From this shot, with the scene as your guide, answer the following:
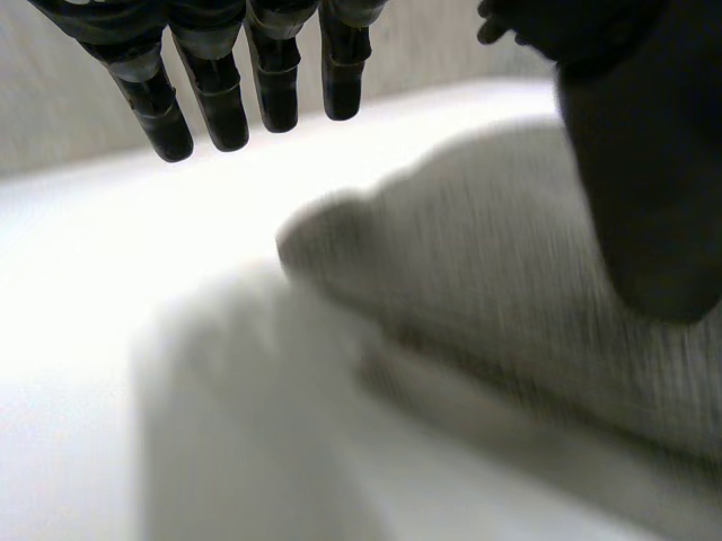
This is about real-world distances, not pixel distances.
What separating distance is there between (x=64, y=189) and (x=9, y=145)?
0.169 m

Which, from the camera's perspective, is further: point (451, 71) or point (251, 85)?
point (451, 71)

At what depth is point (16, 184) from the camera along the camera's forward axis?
0.528m

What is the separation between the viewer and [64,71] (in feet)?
1.824

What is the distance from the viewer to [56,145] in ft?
1.905

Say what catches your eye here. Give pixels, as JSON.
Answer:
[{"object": "towel", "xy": [519, 293]}]

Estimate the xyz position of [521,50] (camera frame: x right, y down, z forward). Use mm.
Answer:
(333, -468, 916)

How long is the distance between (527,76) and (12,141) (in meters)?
0.899

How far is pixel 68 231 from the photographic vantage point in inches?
13.72

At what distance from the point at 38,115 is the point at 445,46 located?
2.184ft

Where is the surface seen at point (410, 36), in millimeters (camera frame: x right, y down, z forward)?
(85, -423, 782)

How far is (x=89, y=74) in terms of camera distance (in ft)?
1.870

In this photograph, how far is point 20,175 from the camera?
0.572 m

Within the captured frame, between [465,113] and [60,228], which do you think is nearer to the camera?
[60,228]

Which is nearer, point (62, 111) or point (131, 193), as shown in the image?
point (131, 193)

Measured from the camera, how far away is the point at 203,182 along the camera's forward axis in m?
0.434

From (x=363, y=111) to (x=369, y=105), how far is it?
63mm

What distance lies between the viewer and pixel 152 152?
609 mm
